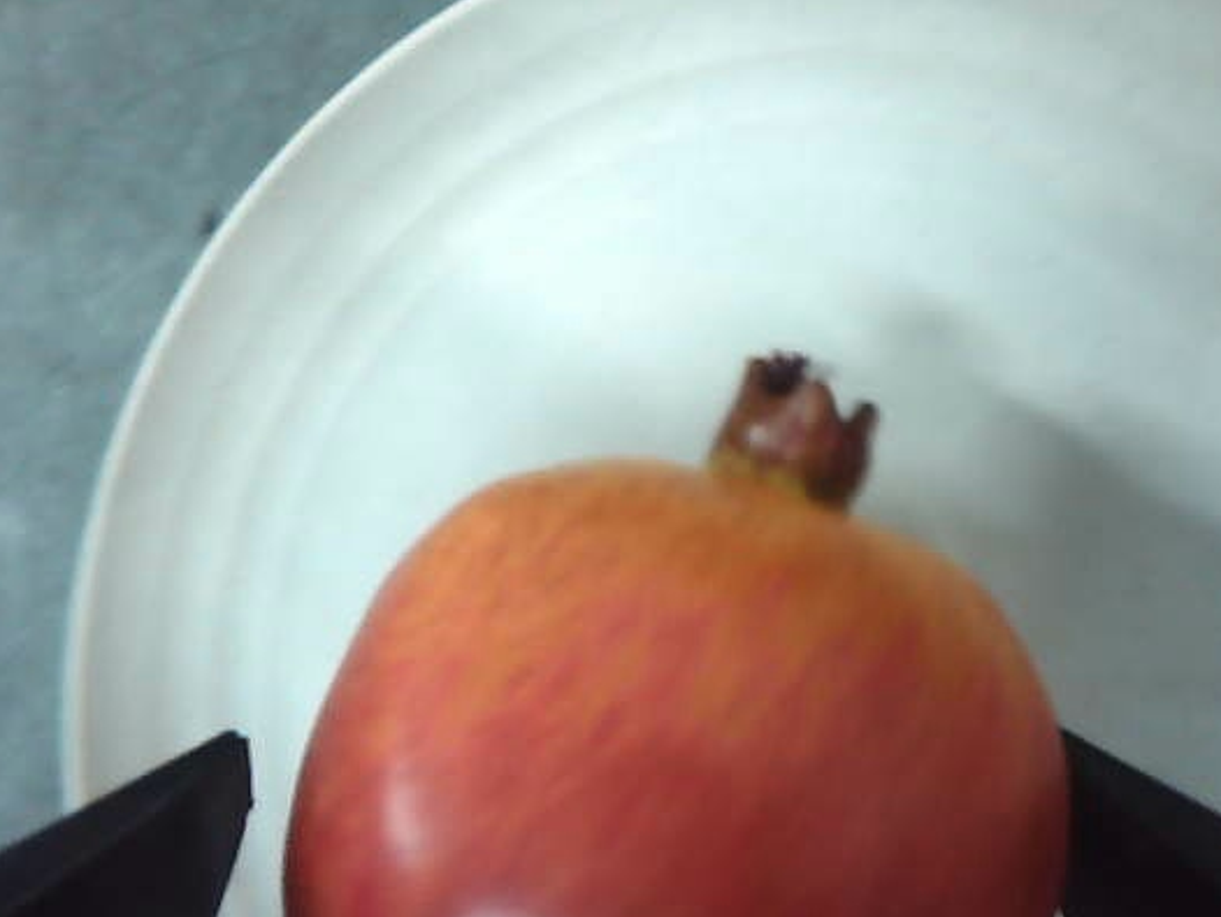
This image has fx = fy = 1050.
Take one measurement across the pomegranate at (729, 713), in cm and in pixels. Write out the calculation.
True size ~ 6.6 cm
Opposite edges: (321, 713), (1050, 713)
Size in the image = 1050 - 321 = 729 px
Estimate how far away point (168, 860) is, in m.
0.10
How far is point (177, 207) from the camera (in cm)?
19.6
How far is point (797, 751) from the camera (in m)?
0.08
